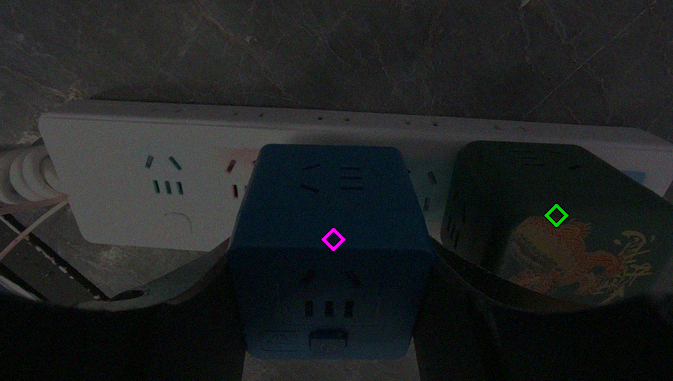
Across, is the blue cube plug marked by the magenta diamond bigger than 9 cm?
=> No.
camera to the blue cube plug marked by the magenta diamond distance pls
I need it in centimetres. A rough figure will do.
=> Around 10 cm.
